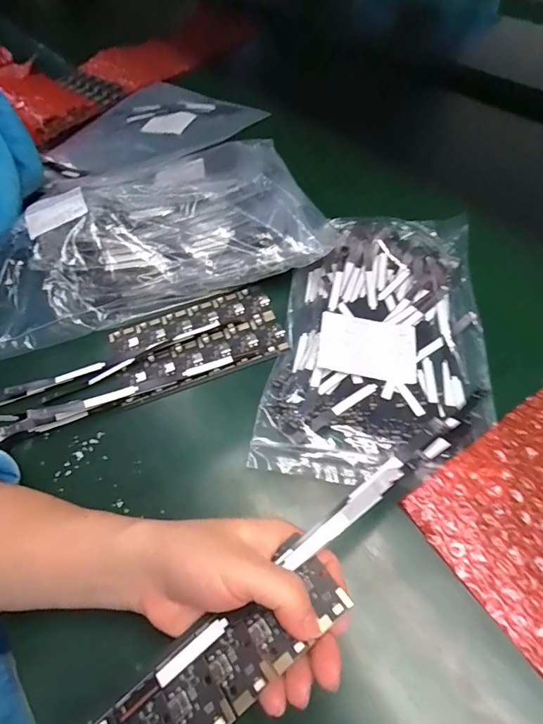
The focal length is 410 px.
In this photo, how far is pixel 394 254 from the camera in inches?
13.66

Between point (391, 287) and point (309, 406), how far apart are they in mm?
133

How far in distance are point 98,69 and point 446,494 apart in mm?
801

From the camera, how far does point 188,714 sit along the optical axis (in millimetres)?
174

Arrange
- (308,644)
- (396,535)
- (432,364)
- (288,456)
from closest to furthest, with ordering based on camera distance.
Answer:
1. (308,644)
2. (396,535)
3. (288,456)
4. (432,364)

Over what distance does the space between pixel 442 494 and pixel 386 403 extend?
6.6 cm

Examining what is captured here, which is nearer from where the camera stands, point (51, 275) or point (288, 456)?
point (288, 456)

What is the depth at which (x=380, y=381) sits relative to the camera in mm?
286

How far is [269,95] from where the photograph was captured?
1341 millimetres

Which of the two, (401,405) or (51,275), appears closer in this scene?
(401,405)

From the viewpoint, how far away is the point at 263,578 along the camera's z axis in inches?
6.72

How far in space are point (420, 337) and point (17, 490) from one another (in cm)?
28.5

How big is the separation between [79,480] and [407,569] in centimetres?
21.4

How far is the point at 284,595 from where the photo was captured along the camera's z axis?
170mm

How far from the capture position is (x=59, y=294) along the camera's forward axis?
1.069 ft

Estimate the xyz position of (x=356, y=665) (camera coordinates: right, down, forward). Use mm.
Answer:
(43, 152, 204)

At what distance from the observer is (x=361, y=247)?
34.6 centimetres

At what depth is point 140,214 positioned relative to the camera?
34.8 centimetres

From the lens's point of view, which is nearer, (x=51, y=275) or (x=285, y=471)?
(x=285, y=471)

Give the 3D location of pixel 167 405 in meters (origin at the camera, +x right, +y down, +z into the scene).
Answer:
(-0.077, 0.032, 0.301)

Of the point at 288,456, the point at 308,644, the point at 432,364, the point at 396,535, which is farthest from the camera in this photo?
the point at 432,364

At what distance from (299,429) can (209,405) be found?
0.235 ft

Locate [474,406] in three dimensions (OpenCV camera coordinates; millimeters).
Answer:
(136, 30, 272)
